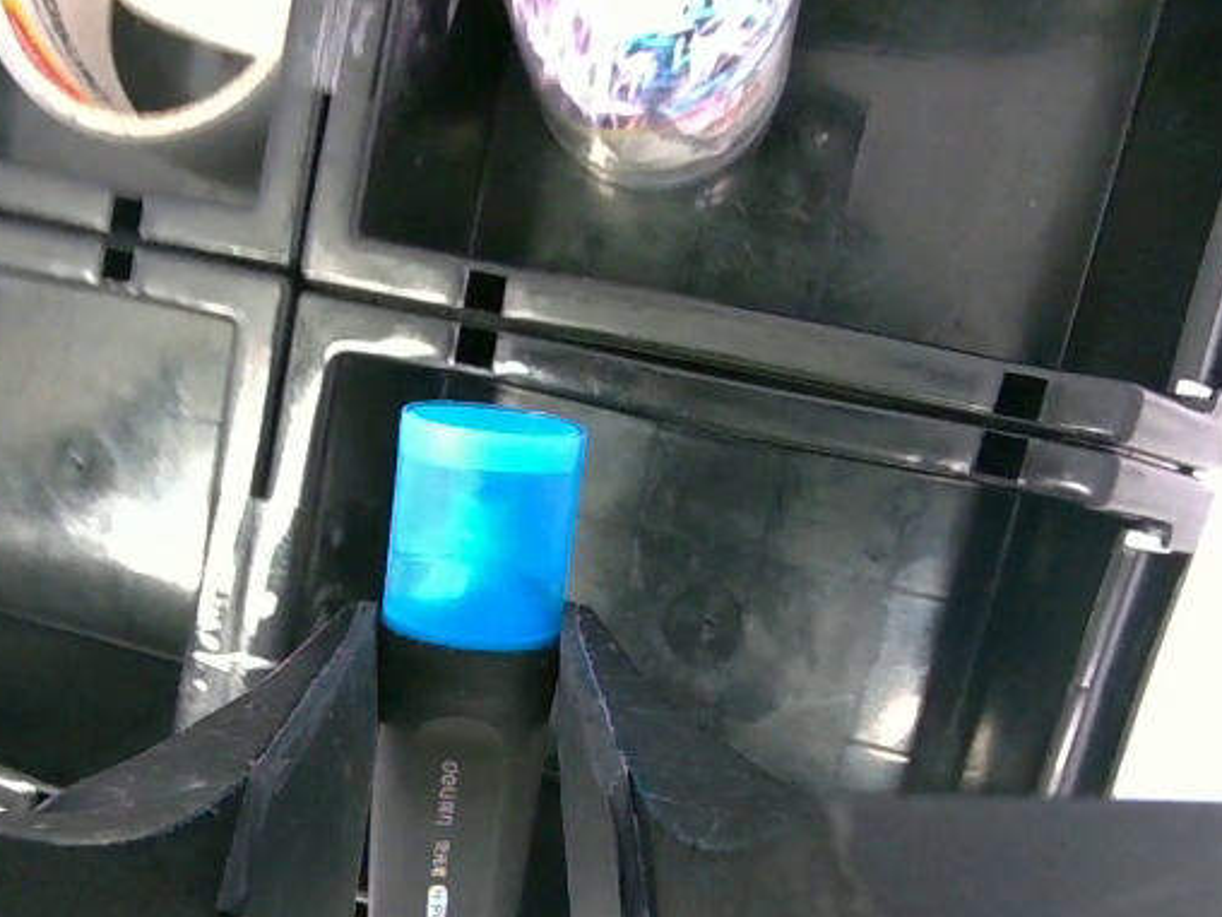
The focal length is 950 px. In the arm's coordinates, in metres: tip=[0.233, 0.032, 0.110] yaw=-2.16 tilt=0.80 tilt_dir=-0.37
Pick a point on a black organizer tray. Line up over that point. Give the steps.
Black organizer tray: pixel (809, 542)
Where the gripper would land: (467, 629)
Error right in the image ≈ 0.060 m
Error up in the image ≈ 0.003 m
Image right, in the arm's axes = (cos(yaw), sin(yaw)) = (cos(-2.16), sin(-2.16)) = (-0.556, -0.831)
Image up, in the arm's axes = (-sin(yaw), cos(yaw)) = (0.831, -0.556)
Move = error right · image right + error up · image up = 0.060 · (-0.556, -0.831) + 0.003 · (0.831, -0.556) = (-0.031, -0.052) m
Goal = tip + move = (0.233, 0.032) + (-0.031, -0.052) = (0.202, -0.020) m
Distance to move = √((-0.031)² + (-0.052)²) = 0.061 m
Already lined up (within 0.02 m)? 0.061 ≥ 0.02, so no
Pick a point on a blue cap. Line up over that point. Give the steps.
Blue cap: pixel (479, 528)
Where the gripper would land: (467, 629)
Error right in the image ≈ 0.006 m
Error up in the image ≈ 0.017 m
Image right, in the arm's axes = (cos(yaw), sin(yaw)) = (cos(-2.16), sin(-2.16)) = (-0.556, -0.831)
Image up, in the arm's axes = (-sin(yaw), cos(yaw)) = (0.831, -0.556)
Move = error right · image right + error up · image up = 0.006 · (-0.556, -0.831) + 0.017 · (0.831, -0.556) = (0.011, -0.014) m
Goal = tip + move = (0.233, 0.032) + (0.011, -0.014) = (0.244, 0.018) m
Distance to move = √(0.011² + (-0.014)²) = 0.018 m
Already lined up (within 0.02 m)? 0.018 < 0.02, so yes
